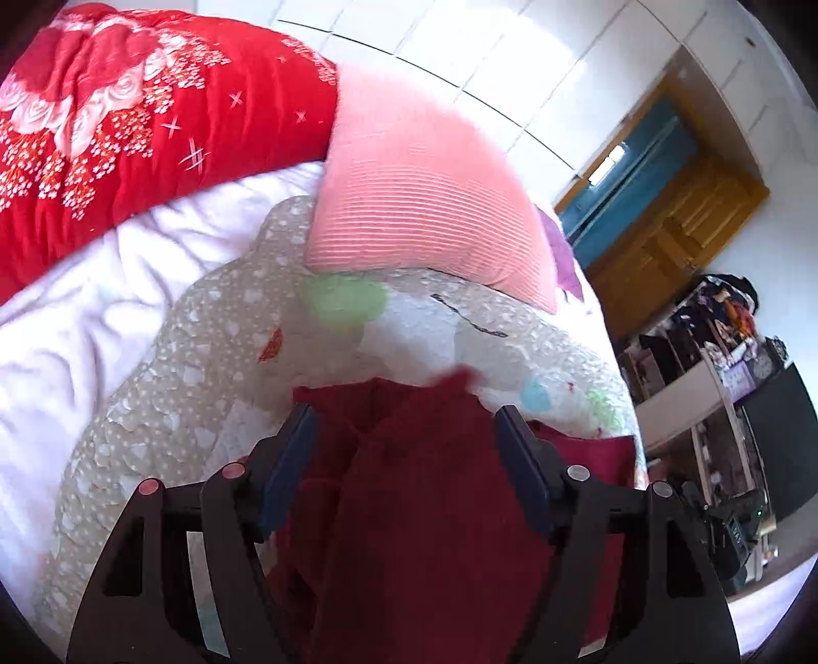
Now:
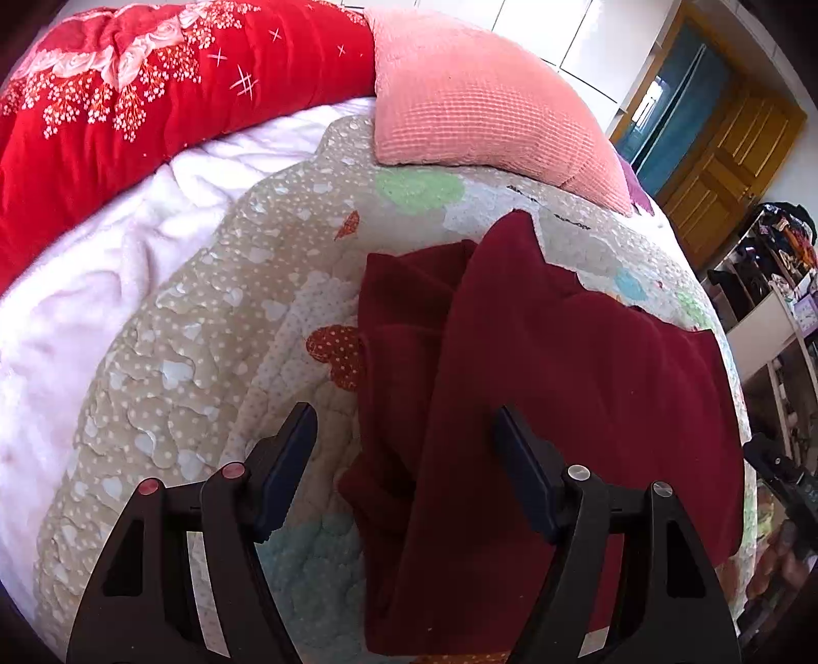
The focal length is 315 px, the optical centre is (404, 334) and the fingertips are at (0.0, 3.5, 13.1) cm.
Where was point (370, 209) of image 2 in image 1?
[293, 327]
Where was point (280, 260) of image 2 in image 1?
[210, 384]
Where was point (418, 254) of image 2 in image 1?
[331, 389]
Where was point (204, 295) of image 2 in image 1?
[147, 415]
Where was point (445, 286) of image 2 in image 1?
[354, 429]
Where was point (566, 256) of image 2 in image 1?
[475, 374]
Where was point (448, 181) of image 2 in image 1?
[373, 293]
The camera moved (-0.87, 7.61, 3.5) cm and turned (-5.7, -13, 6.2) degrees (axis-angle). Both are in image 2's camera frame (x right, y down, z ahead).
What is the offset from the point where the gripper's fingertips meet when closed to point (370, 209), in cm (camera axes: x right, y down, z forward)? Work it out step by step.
In image 1: (293, 327)
Lens distortion: too large to triangulate
Depth by eye: about 24.1 cm
Right of the camera: about -2.8 cm
Down from the camera: about -10.2 cm
Offset = (right, down, depth) - fingertips = (-2.8, -10.2, 24.1) - (0.0, 3.5, 13.1) = (-2.8, -13.7, 11.0) cm
Between the fingers? no
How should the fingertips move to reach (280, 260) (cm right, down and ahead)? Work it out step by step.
In image 1: (210, 384)
Lens distortion: too large to triangulate
Depth by eye: about 19.1 cm
Right of the camera: about -8.1 cm
Down from the camera: about -4.9 cm
Offset = (right, down, depth) - fingertips = (-8.1, -4.9, 19.1) - (0.0, 3.5, 13.1) = (-8.1, -8.4, 6.0) cm
Between the fingers? no
